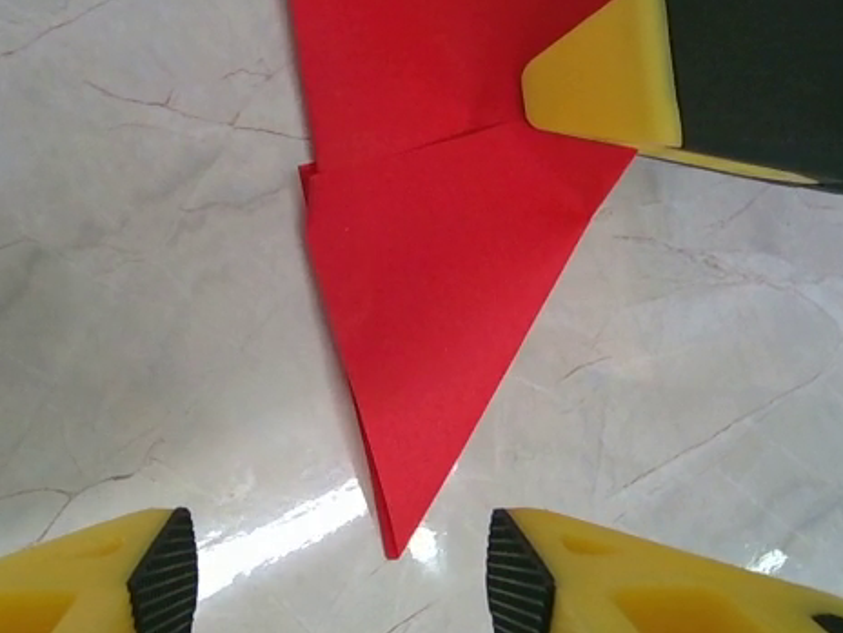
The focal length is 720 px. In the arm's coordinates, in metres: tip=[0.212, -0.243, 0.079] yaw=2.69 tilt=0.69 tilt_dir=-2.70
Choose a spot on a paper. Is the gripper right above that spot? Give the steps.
Paper: pixel (455, 255)
Going straight down, the gripper lands at: (198, 461)
Offset right in the image ≈ 0.063 m
Offset up in the image ≈ 0.045 m
Image right, in the arm's axes = (cos(yaw), sin(yaw)) = (cos(2.69), sin(2.69)) = (-0.900, 0.436)
Image up, in the arm's axes = (-sin(yaw), cos(yaw)) = (-0.436, -0.900)
Move = offset right · image right + offset up · image up = 0.063 · (-0.900, 0.436) + 0.045 · (-0.436, -0.900) = (-0.076, -0.013) m
Goal = tip + move = (0.212, -0.243) + (-0.076, -0.013) = (0.136, -0.256) m
Distance to move = √((-0.076)² + (-0.013)²) = 0.077 m
Lined up (within 0.02 m)? 0.077 ≥ 0.02, so no
